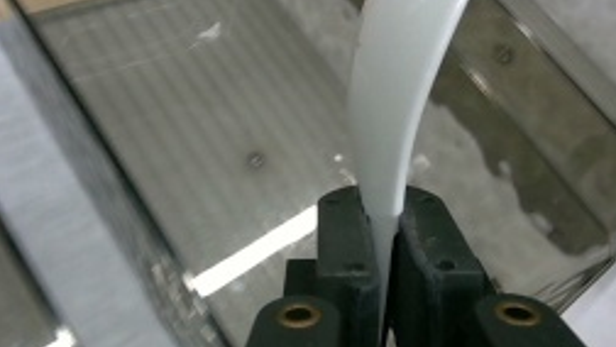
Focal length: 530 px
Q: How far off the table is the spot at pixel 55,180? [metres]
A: 0.000 meters
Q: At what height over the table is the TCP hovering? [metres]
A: 0.132 meters
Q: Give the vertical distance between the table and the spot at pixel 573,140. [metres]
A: 0.052 meters
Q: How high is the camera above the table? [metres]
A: 0.228 meters
